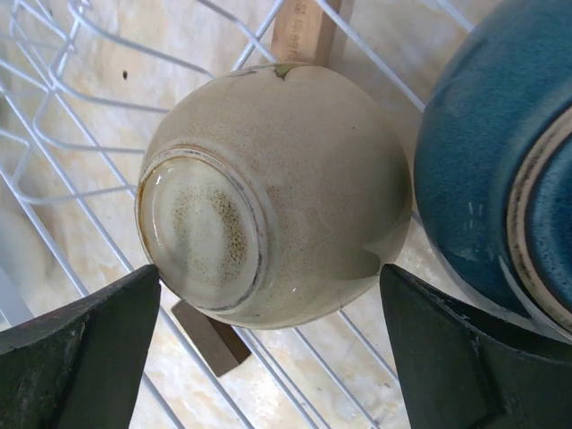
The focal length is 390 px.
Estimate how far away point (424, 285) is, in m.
0.115
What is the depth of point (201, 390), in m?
0.310
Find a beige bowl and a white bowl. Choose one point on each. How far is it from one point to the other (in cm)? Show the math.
Beige bowl: pixel (273, 201), depth ≈ 11.6 cm
White bowl: pixel (11, 237), depth ≈ 33.4 cm
Difference across the image ≈ 23.4 cm
Depth difference = 33.4 − 11.6 = 21.8 cm
Distance = √(difference across the image² + depth difference²) = √(23.4² + 21.8²) = 32.0 cm
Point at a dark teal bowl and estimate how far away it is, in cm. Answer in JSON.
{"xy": [537, 156], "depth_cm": 7.4}
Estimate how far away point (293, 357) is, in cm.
24.8
